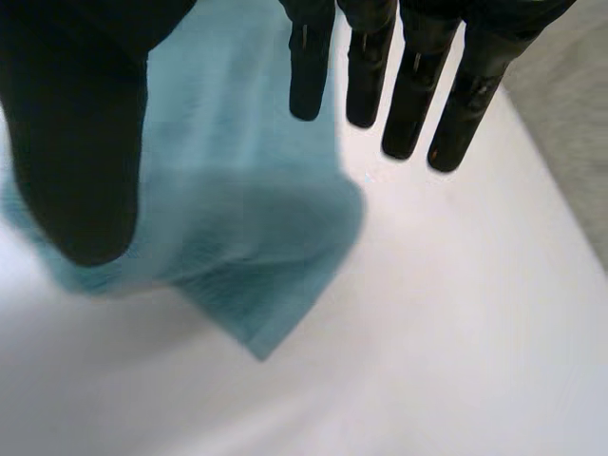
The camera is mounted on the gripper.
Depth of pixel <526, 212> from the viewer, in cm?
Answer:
Roughly 55 cm
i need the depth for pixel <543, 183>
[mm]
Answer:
Roughly 618 mm
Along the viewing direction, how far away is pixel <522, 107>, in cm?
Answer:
Roughly 67 cm
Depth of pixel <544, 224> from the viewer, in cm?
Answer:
Roughly 57 cm
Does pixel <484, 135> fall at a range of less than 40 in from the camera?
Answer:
Yes
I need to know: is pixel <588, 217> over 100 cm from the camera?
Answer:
No
